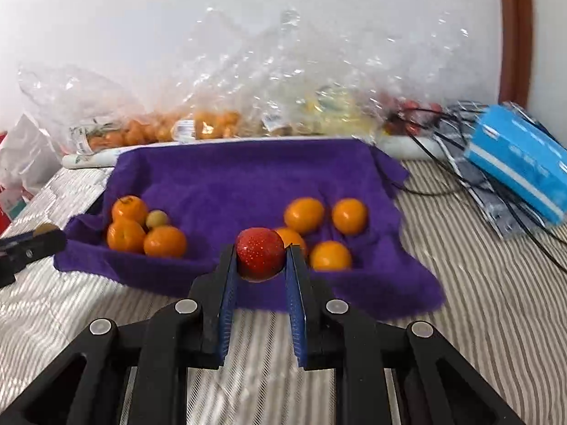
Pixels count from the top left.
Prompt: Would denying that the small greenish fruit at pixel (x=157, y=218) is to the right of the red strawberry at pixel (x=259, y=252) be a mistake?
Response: no

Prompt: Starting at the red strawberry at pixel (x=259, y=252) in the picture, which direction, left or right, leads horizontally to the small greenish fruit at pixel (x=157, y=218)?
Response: left

